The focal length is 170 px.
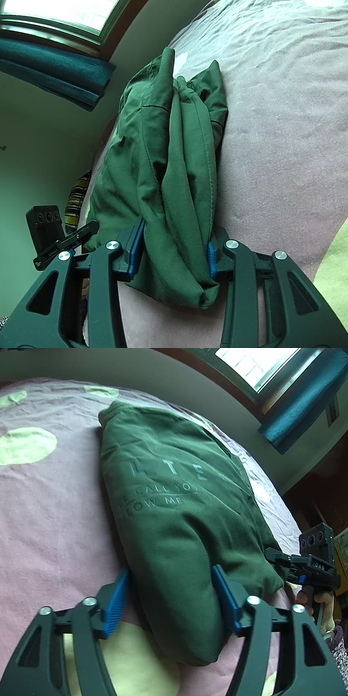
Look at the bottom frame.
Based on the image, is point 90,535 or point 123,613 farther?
point 90,535

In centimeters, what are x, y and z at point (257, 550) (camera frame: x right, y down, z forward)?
(8.5, 2.8, 15.0)

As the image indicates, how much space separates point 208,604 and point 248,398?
1062 mm

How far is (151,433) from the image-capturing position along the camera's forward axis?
180 mm

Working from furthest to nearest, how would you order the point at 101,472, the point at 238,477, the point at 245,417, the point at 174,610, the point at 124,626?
the point at 245,417 > the point at 238,477 > the point at 101,472 > the point at 124,626 > the point at 174,610

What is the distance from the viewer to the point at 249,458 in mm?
649

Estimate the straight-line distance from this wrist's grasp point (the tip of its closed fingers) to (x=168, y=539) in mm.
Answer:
40

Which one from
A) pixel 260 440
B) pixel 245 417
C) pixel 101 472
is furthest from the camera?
pixel 260 440

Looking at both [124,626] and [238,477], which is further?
[238,477]

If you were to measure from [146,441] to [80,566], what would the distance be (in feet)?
0.453

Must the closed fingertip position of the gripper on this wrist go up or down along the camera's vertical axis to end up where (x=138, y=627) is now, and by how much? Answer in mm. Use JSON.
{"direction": "down", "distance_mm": 42}

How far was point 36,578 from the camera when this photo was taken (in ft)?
0.274

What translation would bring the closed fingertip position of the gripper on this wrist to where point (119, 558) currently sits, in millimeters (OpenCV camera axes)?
(-43, -8, 3)

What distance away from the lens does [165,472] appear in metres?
0.136

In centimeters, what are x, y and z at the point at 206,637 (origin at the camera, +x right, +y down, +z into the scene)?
(1.9, 6.4, 7.5)

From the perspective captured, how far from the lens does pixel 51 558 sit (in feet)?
0.324

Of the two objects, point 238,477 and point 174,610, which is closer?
point 174,610

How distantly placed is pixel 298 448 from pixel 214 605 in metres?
1.865

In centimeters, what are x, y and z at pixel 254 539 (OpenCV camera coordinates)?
(8.0, 1.7, 15.0)

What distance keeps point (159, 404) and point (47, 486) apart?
18.13 inches

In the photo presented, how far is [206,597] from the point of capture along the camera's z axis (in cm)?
8.7

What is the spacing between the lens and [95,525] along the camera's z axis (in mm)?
136

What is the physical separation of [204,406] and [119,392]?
18.86 inches

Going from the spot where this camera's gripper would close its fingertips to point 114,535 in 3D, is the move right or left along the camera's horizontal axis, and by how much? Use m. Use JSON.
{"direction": "left", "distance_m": 0.050}

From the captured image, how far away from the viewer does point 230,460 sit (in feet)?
0.694

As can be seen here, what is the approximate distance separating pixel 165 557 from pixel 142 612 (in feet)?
0.189

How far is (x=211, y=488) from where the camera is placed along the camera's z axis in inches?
5.89
